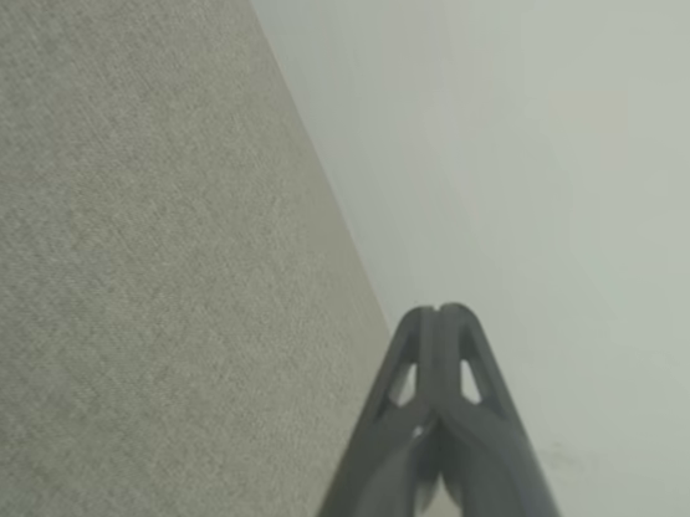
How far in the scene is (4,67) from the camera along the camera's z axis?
0.169m

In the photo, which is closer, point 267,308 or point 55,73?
point 55,73

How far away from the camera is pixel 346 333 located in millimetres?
320

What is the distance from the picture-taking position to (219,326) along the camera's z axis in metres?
0.223

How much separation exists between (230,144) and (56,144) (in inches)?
3.24

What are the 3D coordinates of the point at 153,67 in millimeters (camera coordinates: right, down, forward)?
(-63, -64, 222)

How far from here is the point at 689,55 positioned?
44.0cm

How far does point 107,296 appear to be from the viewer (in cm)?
18.3

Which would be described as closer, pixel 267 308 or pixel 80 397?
pixel 80 397

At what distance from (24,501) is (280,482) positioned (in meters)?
0.101

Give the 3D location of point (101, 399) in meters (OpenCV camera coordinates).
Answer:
(-0.063, 0.037, 0.174)

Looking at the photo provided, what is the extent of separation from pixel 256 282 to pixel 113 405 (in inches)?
3.30

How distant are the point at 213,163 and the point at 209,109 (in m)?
0.022

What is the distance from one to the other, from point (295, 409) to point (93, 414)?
0.320ft

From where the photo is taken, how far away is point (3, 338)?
0.155 meters

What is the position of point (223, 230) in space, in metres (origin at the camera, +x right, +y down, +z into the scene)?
(-0.043, -0.010, 0.237)

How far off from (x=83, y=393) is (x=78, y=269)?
33 millimetres

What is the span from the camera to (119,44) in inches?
8.20

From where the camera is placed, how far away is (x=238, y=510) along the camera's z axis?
212mm

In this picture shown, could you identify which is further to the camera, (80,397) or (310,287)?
(310,287)

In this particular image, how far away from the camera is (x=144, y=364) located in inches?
7.47
